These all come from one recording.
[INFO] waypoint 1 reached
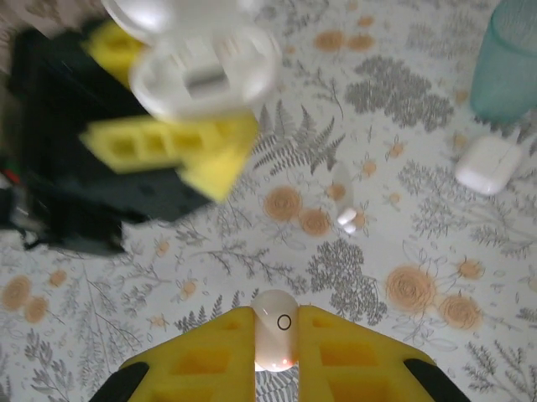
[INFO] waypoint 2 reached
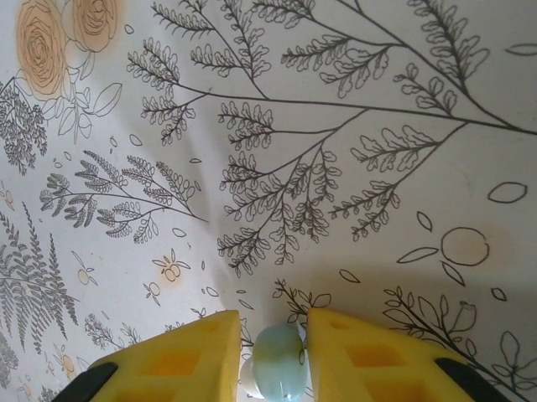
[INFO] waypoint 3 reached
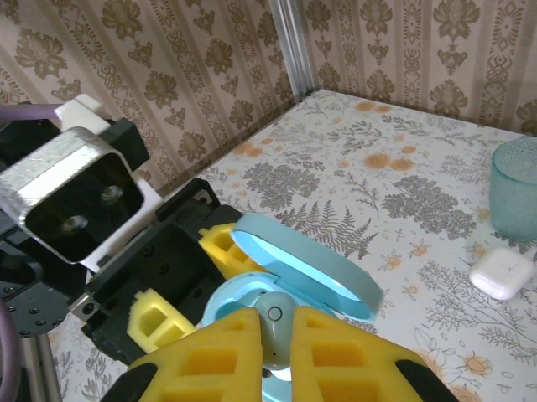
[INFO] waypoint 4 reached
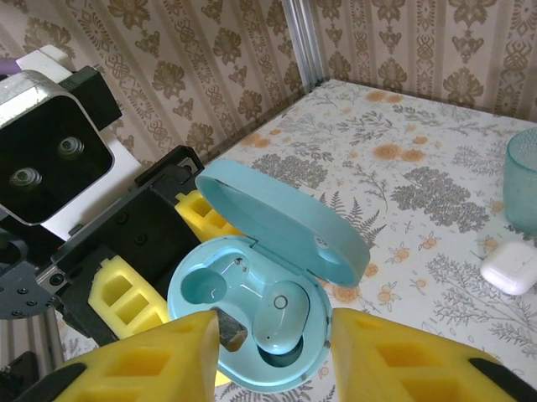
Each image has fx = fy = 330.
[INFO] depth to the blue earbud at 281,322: 99 millimeters.
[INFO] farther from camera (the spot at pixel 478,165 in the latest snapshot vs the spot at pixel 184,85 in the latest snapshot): The spot at pixel 184,85 in the latest snapshot.
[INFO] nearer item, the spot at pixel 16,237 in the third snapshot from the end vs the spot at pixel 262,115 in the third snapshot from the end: The spot at pixel 262,115 in the third snapshot from the end.
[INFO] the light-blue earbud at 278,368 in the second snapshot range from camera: 91 millimeters.
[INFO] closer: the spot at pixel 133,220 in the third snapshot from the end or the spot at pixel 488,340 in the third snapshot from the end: The spot at pixel 488,340 in the third snapshot from the end.
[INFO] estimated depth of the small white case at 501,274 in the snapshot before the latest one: 330 millimeters.
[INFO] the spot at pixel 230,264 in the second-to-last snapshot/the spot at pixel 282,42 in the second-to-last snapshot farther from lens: The spot at pixel 282,42 in the second-to-last snapshot.
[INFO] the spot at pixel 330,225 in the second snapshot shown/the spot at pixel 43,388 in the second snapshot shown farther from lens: The spot at pixel 43,388 in the second snapshot shown.
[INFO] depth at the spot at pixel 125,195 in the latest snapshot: 155 millimeters.
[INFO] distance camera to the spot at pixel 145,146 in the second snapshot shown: 116 millimeters.
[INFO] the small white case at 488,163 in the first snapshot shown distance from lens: 297 millimeters.
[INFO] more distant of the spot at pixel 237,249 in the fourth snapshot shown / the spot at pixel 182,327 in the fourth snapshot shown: The spot at pixel 237,249 in the fourth snapshot shown.
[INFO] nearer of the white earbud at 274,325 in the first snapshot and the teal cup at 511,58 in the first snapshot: The white earbud.
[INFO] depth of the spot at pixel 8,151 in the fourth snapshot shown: 103 millimeters.
